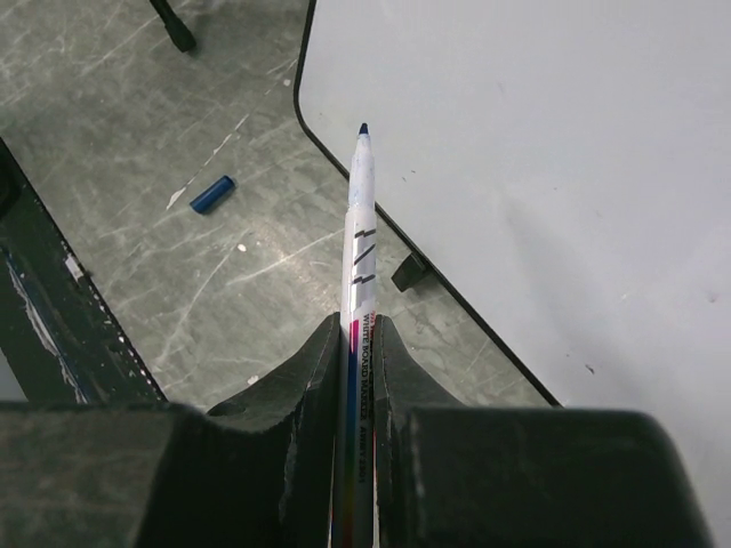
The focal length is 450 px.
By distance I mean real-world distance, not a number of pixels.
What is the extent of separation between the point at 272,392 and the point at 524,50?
0.640ft

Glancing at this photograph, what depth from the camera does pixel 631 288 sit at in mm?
207

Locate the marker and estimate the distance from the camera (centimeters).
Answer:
(361, 227), 13.7 centimeters

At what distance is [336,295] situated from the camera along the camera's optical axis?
0.333 metres

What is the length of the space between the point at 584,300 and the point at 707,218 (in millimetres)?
64

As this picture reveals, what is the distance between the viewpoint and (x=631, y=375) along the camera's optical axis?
0.718 feet

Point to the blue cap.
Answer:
(213,193)

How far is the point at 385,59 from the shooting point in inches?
10.01

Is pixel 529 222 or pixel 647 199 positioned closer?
pixel 647 199

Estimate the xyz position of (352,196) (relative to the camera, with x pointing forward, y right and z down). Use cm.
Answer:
(14.3, -0.7, -2.4)

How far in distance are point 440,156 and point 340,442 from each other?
182 mm

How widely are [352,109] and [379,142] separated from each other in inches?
1.15

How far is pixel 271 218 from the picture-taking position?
360 mm

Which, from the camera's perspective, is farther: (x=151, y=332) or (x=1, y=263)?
(x=1, y=263)

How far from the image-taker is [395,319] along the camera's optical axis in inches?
12.46

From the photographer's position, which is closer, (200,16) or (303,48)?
(303,48)

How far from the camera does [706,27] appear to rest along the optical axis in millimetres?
164

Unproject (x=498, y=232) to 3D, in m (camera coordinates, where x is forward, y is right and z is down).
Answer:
(0.242, 0.067, -0.021)

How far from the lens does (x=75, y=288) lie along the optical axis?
417 mm
